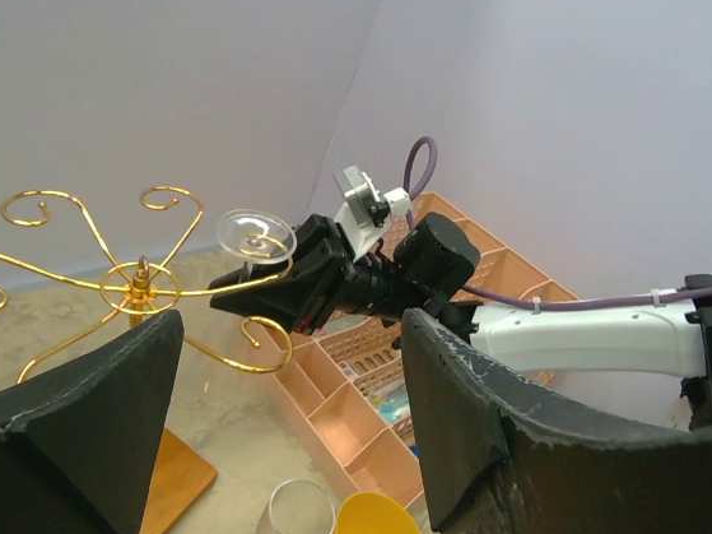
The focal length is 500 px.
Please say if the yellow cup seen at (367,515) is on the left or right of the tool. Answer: right
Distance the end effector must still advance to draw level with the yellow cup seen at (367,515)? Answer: approx. 0.035m
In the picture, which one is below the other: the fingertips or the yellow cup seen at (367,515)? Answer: the yellow cup seen at (367,515)
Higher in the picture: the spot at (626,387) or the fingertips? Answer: the fingertips
